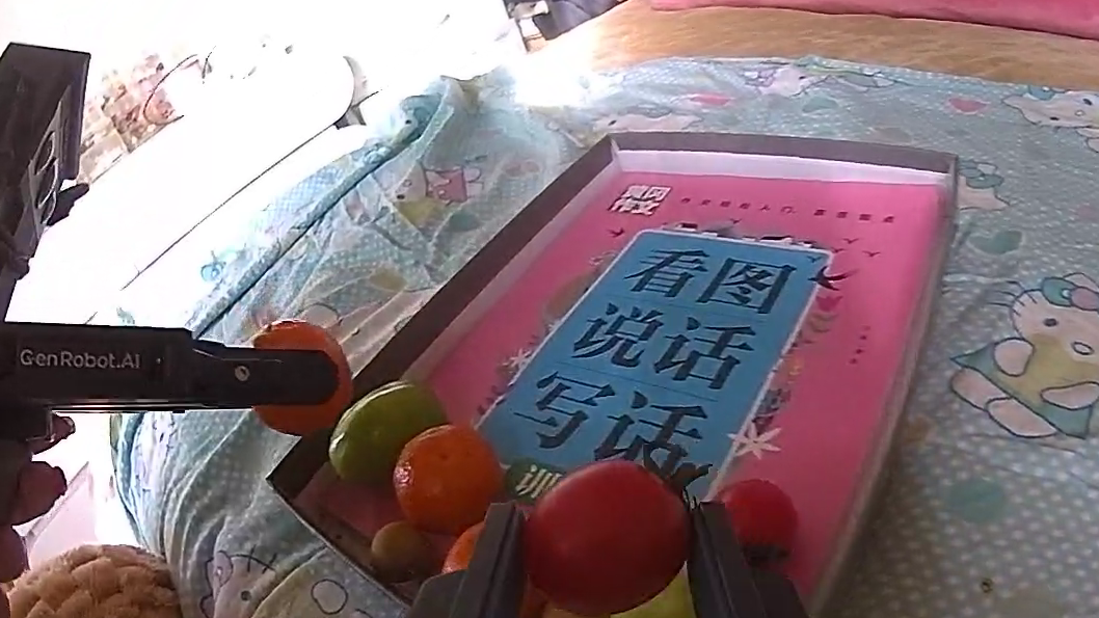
<question>Sliding a ruler held flat across the picture from its top edge downward, which of the pink book or the red tomato at x=605, y=535 does the ruler reach first?
A. the red tomato
B. the pink book</question>
<answer>B</answer>
<question>Does the red tomato at x=605, y=535 fail to be farther from the lens than the pink book?
A. no
B. yes</question>
<answer>B</answer>
<question>To push the pink book off the nearer of the photo's left and right edges, which side of it do I poke, right or left?
A. right
B. left</question>
<answer>B</answer>
<question>Suppose a half-photo thumbnail must include the pink book. Which half, right or left, should it show?
A. left
B. right</question>
<answer>B</answer>
<question>In 'the red tomato at x=605, y=535 is ___ the camera than the pink book', which phrase, farther from or closer to, would make the sentence right?
A. closer to
B. farther from</question>
<answer>A</answer>
<question>A caption banner slides in from one edge of the photo. From which edge, bottom or top, must it come to cover the red tomato at x=605, y=535 before the pink book?
A. top
B. bottom</question>
<answer>B</answer>
